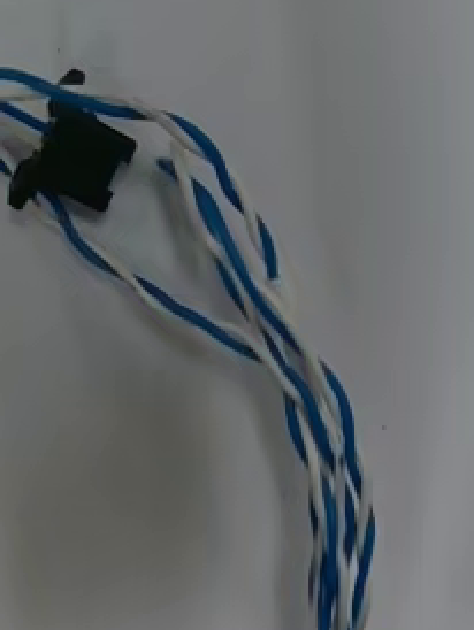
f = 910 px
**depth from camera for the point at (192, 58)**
~9.9cm.

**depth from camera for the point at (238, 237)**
~10.4cm.

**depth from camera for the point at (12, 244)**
~10.2cm.

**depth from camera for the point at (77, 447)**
~10.9cm.

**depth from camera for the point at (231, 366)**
~10.8cm.

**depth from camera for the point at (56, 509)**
~11.0cm.

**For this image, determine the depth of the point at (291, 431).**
~11.1cm.

